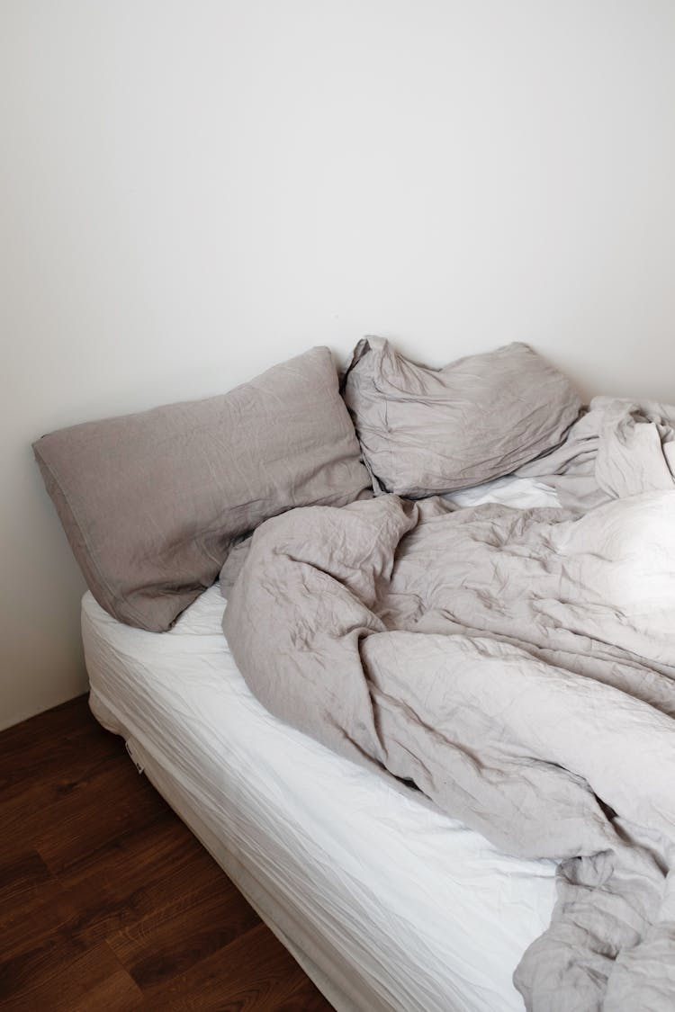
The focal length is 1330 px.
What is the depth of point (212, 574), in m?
2.795
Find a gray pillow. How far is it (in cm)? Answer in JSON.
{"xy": [197, 482], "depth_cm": 279.0}
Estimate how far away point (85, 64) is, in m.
2.695
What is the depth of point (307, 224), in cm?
307.7
